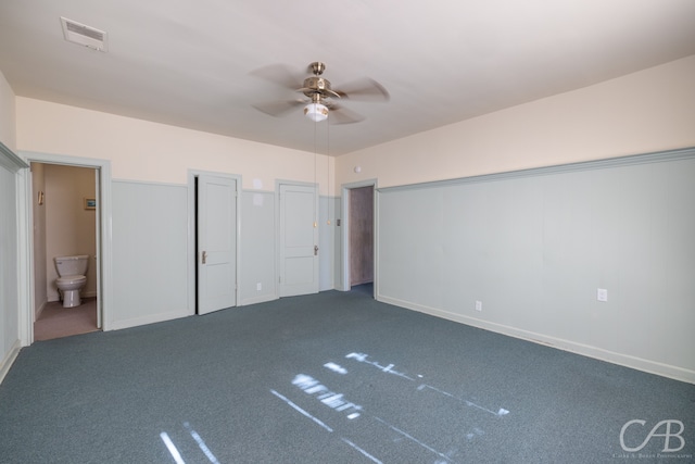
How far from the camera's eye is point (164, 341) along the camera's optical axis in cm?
346

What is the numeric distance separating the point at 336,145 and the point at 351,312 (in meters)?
2.74

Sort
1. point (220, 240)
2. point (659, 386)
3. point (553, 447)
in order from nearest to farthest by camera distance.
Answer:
point (553, 447)
point (659, 386)
point (220, 240)

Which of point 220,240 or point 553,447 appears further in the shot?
point 220,240

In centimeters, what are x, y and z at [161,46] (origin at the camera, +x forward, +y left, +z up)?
(239, 143, 142)

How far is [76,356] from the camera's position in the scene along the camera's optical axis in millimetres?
3057

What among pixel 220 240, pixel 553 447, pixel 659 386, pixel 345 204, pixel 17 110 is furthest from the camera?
pixel 345 204

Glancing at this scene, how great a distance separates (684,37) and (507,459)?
3.17m

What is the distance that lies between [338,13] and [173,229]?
3528mm

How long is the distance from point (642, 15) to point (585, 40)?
32 cm

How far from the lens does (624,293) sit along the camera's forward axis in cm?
288

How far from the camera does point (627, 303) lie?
288 cm

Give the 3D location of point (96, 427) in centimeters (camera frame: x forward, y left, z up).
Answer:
(201, 162, -126)

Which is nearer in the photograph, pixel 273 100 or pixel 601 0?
pixel 601 0

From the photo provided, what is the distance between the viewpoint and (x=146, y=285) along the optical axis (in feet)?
13.3

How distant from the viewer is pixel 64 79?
2.92 meters

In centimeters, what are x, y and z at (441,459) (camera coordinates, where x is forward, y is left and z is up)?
(174, -53, -127)

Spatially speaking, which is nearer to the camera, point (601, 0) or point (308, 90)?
point (601, 0)

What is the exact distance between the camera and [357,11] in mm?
2008

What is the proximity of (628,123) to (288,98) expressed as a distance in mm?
3260

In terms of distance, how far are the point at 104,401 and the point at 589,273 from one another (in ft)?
14.2

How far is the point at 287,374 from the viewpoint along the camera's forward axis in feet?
8.93

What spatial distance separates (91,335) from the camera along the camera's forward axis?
3.65 meters
